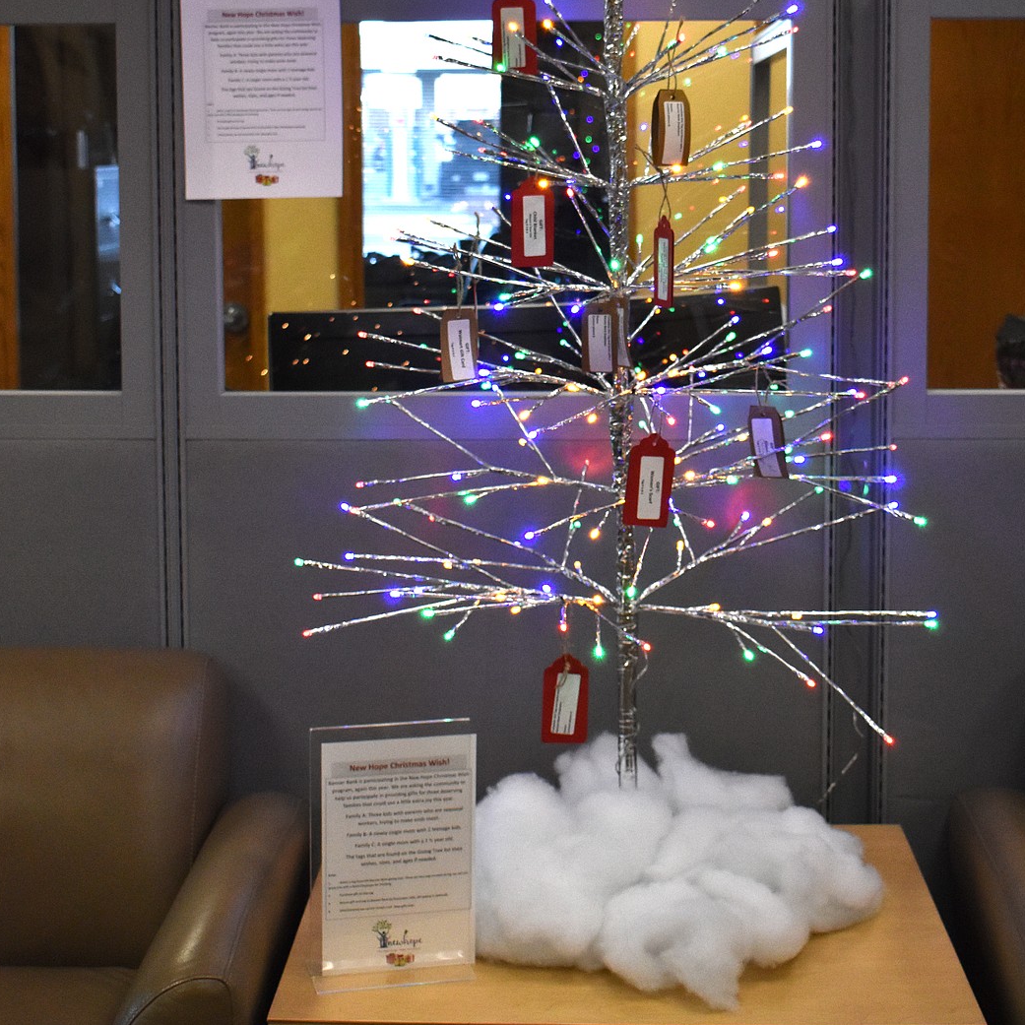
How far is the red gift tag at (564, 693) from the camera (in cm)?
162.1
